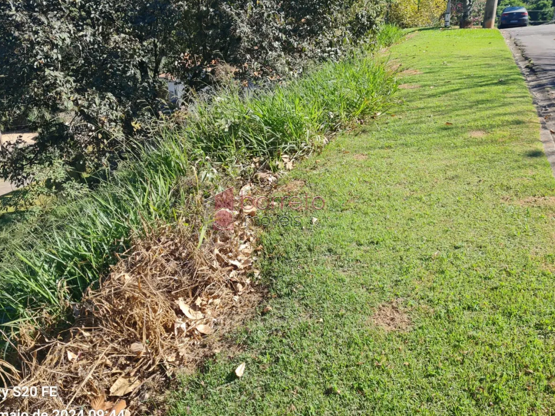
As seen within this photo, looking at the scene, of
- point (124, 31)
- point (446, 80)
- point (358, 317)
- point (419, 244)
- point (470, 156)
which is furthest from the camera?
point (446, 80)

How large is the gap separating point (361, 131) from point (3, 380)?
5.81 m

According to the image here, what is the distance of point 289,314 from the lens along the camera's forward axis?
344cm

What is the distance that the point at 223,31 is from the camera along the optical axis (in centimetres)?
838

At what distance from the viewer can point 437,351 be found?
2.89m

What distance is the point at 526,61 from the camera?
36.8 feet

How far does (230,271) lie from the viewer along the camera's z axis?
4.03 m

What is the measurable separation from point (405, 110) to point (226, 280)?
514cm

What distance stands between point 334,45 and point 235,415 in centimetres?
933

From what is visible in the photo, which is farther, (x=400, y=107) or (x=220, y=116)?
(x=400, y=107)

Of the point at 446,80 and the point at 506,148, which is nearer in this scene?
the point at 506,148

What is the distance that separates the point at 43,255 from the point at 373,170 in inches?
152

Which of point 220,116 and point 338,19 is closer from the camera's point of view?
point 220,116

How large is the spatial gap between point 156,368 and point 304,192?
2.69 metres

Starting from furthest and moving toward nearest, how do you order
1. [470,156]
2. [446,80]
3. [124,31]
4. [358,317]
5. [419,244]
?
[446,80] → [124,31] → [470,156] → [419,244] → [358,317]

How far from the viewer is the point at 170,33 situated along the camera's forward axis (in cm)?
822

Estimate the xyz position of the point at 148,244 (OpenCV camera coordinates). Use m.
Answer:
(-1.20, 0.34, 3.90)

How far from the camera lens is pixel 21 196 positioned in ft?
25.1

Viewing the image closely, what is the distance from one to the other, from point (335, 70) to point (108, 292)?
21.3 ft

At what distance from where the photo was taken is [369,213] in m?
4.56

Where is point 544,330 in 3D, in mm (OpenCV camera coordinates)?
(1795, 823, 2917)

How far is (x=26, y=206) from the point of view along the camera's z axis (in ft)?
25.8

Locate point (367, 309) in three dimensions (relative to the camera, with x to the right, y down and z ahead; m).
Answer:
(0.70, 0.79, 3.34)
